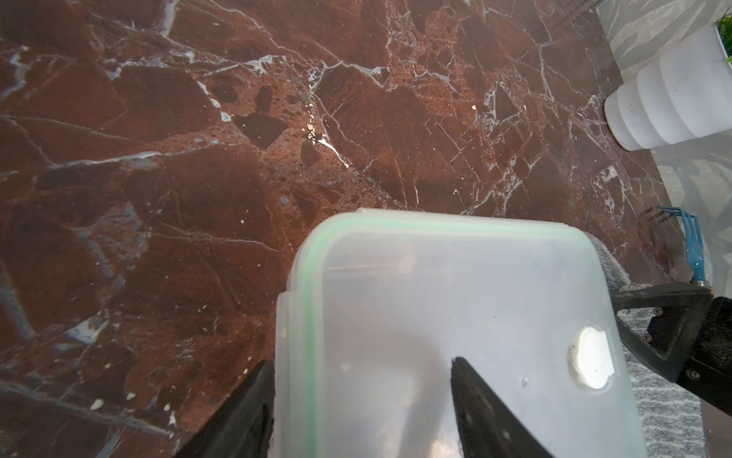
ok so the spot at pixel (68, 181) and the spot at pixel (447, 177), which one is further away from the camera in this shot -> The spot at pixel (447, 177)
Which is the closer of the two, the spot at pixel (437, 368) or the spot at pixel (196, 344)? -> The spot at pixel (437, 368)
I want to know how far the spot at pixel (393, 353) is from the camera. -> About 9.4 cm
For this image, determine the depth of the spot at pixel (193, 392). -> About 12.4 cm
Looking at this photo, what's the depth of the spot at pixel (130, 265)? -> About 12.4 cm
Roughly how far is the spot at pixel (68, 181) from the spot at pixel (193, 392) in the actual scene? -> About 11.1 cm
